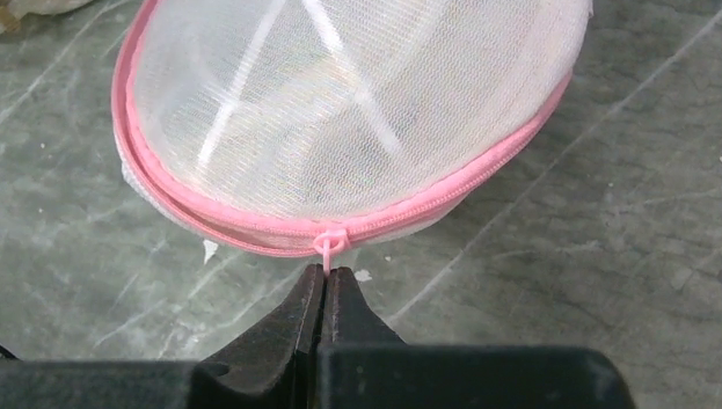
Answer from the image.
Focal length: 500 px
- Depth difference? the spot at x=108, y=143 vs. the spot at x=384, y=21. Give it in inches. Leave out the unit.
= 6.7
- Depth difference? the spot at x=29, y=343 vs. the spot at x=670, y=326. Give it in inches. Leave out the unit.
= 3.0
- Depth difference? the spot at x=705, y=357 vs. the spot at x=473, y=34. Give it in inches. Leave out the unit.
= 2.7
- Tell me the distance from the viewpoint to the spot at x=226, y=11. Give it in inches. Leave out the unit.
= 6.1
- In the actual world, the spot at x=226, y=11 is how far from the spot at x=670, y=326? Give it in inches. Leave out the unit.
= 8.4
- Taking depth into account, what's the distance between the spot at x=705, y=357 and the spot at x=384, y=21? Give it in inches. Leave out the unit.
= 7.5
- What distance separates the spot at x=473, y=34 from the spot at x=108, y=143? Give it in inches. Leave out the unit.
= 10.1
